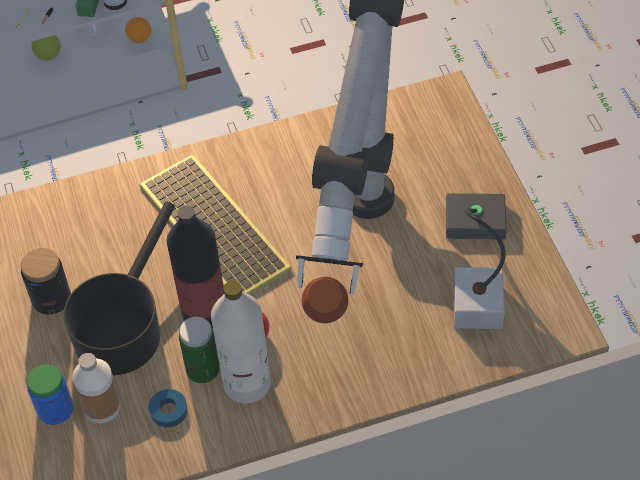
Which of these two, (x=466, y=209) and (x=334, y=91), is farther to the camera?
(x=334, y=91)

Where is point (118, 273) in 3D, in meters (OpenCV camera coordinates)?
(-0.379, 0.063, 2.702)

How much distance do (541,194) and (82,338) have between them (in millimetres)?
1514

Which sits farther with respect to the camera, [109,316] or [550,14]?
[550,14]

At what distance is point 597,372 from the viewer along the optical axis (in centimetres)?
223.1

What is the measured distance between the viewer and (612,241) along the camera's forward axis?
3691mm

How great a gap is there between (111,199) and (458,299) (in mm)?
752

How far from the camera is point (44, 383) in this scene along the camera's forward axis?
2547mm

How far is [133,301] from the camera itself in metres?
2.764

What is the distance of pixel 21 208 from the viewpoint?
2.924m

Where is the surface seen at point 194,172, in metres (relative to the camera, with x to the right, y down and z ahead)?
(-0.257, -0.138, 2.945)

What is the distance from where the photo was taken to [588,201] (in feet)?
12.368

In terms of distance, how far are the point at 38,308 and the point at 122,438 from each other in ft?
1.075

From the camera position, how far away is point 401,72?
406.5 centimetres

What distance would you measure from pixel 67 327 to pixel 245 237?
41.0 centimetres

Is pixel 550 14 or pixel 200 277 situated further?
pixel 550 14

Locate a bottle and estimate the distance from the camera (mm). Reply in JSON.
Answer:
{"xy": [96, 389], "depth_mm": 2530}

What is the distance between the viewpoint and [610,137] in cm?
389.6
